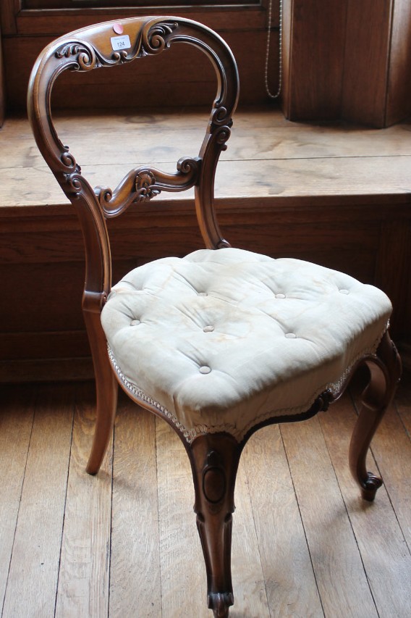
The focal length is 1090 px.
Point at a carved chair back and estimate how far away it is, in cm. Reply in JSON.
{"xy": [140, 178], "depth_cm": 206.3}
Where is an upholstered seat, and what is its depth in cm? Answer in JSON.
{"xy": [238, 335], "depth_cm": 184.5}
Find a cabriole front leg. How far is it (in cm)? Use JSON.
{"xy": [216, 511], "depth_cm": 175.5}
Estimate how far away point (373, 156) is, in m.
2.554
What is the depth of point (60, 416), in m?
2.468
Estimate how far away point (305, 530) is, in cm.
212.7
